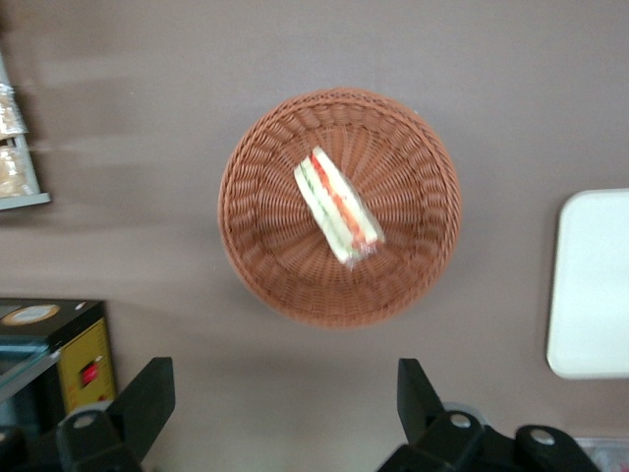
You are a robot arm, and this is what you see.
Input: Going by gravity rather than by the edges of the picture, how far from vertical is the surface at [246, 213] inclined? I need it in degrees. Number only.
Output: 31
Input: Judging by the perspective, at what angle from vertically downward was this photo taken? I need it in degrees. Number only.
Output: 13
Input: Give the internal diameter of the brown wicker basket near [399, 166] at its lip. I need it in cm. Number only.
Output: 27.2
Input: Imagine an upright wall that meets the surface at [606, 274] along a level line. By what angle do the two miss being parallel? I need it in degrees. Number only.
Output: 90
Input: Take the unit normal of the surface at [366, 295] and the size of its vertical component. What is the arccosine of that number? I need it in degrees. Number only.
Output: 52
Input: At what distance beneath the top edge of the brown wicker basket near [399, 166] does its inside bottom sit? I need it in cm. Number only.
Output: 4.8
